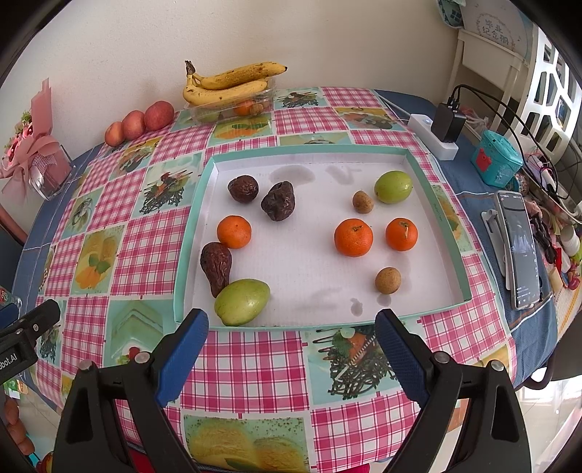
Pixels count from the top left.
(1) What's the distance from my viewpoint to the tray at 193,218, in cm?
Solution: 23.9
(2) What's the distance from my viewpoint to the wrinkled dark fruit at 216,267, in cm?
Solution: 20.2
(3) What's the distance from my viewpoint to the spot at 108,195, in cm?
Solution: 32.1
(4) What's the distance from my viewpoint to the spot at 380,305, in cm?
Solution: 20.1
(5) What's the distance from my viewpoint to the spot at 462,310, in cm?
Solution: 18.7
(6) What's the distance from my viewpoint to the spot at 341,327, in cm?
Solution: 18.9
